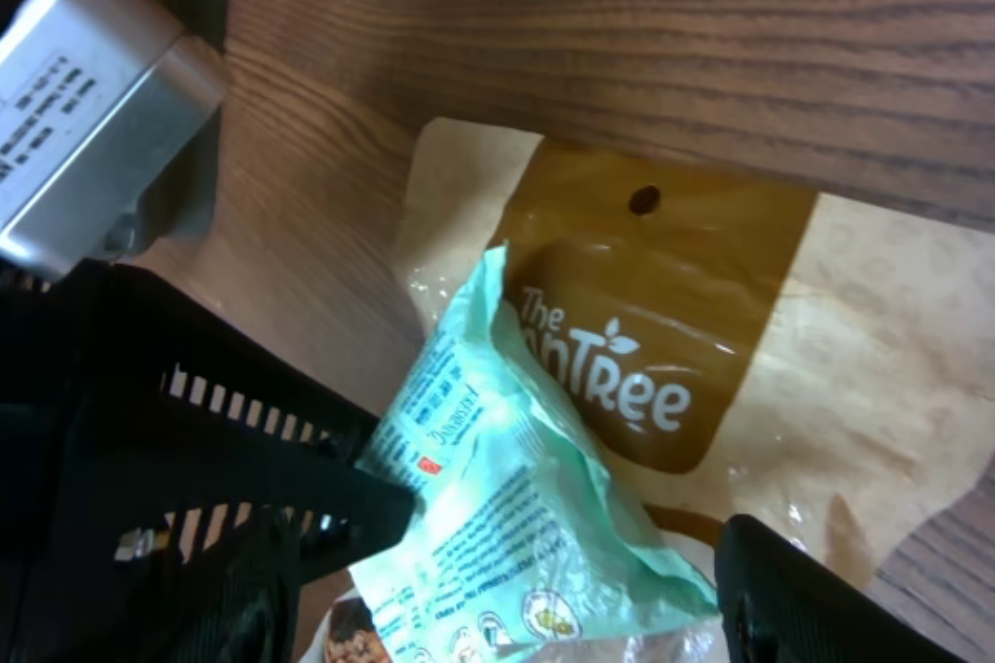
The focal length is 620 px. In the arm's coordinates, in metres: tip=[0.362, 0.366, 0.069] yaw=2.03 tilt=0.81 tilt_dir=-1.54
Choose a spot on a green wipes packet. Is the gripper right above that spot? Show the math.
Green wipes packet: pixel (531, 564)
Where the gripper would land: (619, 495)
Gap right in the picture ≈ -0.016 m
Gap up in the picture ≈ -0.017 m
Picture right, in the arm's axes = (cos(yaw), sin(yaw)) = (cos(2.03), sin(2.03)) = (-0.443, 0.896)
Picture up, in the arm's axes = (-sin(yaw), cos(yaw)) = (-0.896, -0.443)
Move = gap right × picture right + gap up × picture up = -0.016 × (-0.443, 0.896) + (-0.017) × (-0.896, -0.443) = (0.022, -0.007) m
Target = tip + move = (0.362, 0.366) + (0.022, -0.007) = (0.384, 0.359) m
Length of the move = √(0.022² + (-0.007)²) = 0.023 m
Lined up (within 0.02 m)? 0.023 ≥ 0.02, so no
